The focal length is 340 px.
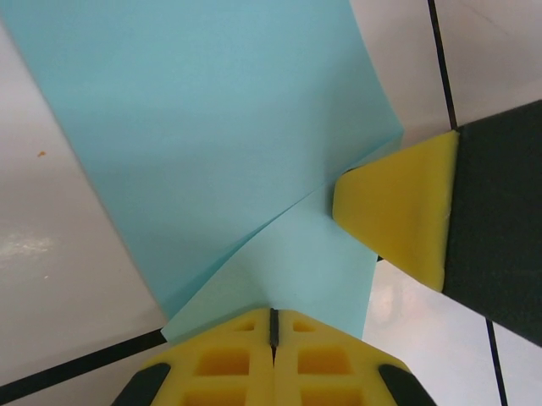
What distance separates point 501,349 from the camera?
0.461ft

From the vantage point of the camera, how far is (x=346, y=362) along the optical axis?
67 millimetres

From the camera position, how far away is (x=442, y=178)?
0.233 feet

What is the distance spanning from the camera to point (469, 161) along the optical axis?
6.8 centimetres

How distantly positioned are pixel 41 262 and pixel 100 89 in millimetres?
43

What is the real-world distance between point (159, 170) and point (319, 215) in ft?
0.16

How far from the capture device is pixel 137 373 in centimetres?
6.1

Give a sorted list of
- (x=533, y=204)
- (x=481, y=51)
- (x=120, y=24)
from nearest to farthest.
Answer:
1. (x=533, y=204)
2. (x=120, y=24)
3. (x=481, y=51)

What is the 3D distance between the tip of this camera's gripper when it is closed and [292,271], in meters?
0.02

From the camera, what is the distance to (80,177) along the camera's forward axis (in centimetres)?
7.8

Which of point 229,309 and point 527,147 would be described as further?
point 229,309

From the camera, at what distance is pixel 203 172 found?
90mm

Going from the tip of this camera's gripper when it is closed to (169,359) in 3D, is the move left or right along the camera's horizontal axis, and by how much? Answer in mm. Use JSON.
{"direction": "left", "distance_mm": 21}

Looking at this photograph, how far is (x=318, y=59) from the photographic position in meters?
0.11

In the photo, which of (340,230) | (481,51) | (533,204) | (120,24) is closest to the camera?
(533,204)

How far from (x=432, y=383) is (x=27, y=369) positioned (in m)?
0.13

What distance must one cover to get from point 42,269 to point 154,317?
0.091 feet

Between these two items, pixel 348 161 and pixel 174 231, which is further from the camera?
pixel 348 161

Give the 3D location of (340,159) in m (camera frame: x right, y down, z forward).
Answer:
(0.023, -0.015, 0.109)

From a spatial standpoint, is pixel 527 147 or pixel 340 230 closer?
pixel 527 147

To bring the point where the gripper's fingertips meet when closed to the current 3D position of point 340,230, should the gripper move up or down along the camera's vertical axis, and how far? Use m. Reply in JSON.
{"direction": "up", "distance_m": 0.026}

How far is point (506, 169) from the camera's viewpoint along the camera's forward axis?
65 mm

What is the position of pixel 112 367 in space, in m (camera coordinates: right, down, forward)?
(-0.038, 0.039, 0.080)

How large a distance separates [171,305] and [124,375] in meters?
0.02

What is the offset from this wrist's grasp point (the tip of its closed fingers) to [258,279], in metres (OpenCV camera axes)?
(-0.004, -0.013, 0.002)

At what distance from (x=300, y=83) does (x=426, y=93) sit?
55 mm

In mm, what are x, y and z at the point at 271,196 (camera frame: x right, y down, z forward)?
(1, -2, 98)
